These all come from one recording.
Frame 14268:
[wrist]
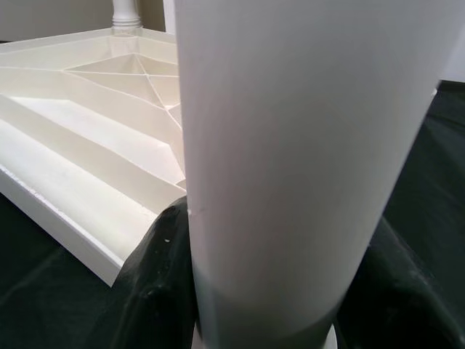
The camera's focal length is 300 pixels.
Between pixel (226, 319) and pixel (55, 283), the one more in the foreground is pixel (226, 319).
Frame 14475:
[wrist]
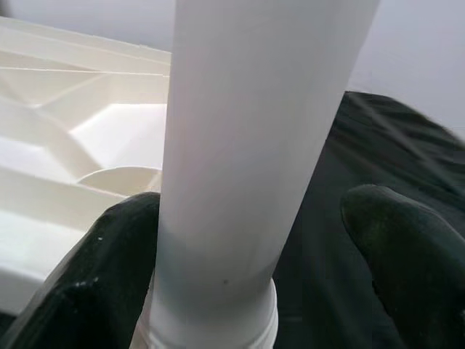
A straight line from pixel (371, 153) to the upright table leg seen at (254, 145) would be 29.9 centimetres long.
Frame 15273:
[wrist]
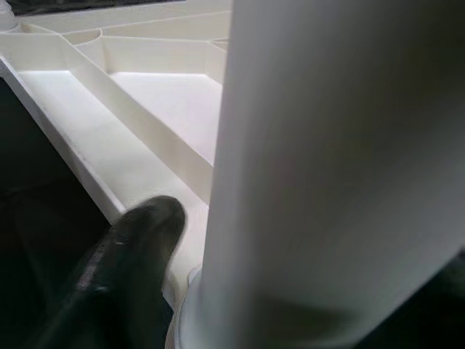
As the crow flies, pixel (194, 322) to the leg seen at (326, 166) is 5.9 centimetres.
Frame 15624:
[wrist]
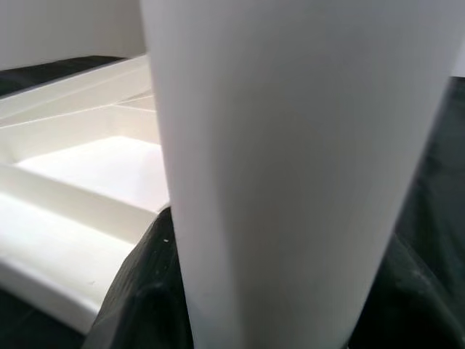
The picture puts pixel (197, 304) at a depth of 6.1 centimetres.
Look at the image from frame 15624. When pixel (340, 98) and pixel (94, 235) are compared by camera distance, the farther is pixel (94, 235).
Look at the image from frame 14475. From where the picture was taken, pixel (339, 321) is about 12.9 centimetres away.
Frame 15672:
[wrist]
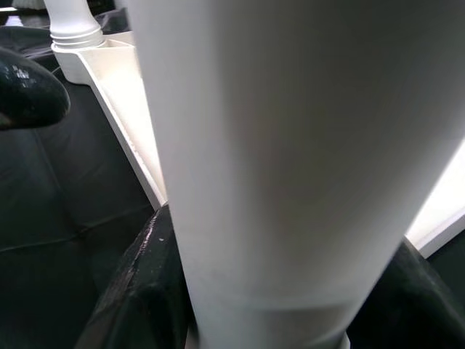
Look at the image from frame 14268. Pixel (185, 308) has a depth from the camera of 5.8 centimetres.
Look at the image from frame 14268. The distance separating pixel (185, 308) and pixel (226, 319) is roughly 0.9 centimetres.
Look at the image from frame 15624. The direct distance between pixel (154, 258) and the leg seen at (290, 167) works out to 3.4 centimetres.
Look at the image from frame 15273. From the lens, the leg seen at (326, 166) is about 4.8 centimetres away.
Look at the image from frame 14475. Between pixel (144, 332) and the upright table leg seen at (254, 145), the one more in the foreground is the upright table leg seen at (254, 145).
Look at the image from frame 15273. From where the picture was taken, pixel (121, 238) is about 6.5 centimetres away.
